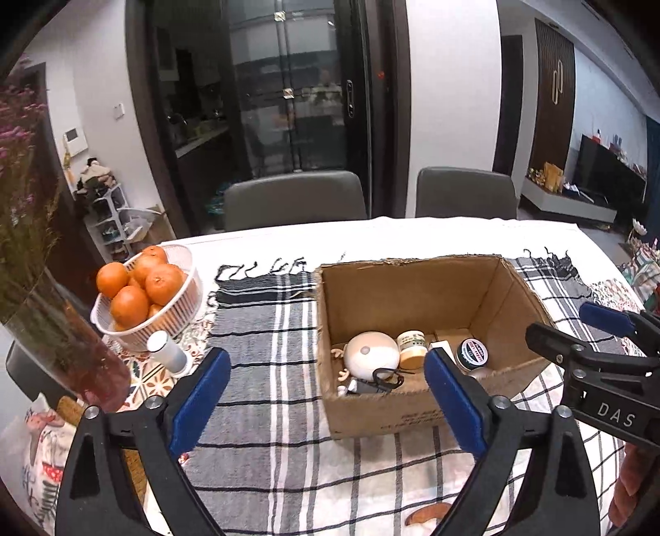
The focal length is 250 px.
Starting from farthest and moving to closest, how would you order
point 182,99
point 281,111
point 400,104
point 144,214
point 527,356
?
point 182,99 → point 144,214 → point 281,111 → point 400,104 → point 527,356

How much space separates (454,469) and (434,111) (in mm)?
1486

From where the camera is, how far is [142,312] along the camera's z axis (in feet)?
1.062

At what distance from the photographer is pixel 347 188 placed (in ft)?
1.995

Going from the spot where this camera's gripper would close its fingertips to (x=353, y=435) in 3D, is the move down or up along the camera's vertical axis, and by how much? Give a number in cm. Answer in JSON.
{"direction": "down", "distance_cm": 13.5}

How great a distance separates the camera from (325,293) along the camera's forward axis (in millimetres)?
287

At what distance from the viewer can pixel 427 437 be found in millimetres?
250

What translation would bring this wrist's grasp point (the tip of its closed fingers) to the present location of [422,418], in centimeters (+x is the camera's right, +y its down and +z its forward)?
(9.4, 10.0, 7.9)

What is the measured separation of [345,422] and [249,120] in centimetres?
150.0

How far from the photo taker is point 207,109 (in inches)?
98.68

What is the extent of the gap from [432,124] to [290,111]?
2.585ft

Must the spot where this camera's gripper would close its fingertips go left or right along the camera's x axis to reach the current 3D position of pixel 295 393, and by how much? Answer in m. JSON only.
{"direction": "left", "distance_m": 0.042}

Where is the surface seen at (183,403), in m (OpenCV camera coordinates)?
(-0.049, 0.042, 0.070)

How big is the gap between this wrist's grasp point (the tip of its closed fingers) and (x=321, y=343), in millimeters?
65

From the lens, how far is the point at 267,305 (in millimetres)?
434

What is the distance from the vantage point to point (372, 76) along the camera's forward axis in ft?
3.468

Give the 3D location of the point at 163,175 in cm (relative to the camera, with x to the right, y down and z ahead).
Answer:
(-105.0, -67.7, 128.7)

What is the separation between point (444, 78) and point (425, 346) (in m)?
1.401

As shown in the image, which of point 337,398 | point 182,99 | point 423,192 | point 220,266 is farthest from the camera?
point 182,99

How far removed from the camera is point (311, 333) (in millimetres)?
384

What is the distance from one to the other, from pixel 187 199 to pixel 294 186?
138.2 centimetres

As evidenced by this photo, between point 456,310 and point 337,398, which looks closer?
point 337,398

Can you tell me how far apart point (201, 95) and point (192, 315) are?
11.323ft

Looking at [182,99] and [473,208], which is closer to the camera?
[473,208]

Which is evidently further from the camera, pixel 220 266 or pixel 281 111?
pixel 281 111

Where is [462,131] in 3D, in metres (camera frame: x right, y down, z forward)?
(0.780, -0.855, 1.122)

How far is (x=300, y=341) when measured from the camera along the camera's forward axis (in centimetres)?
37.5
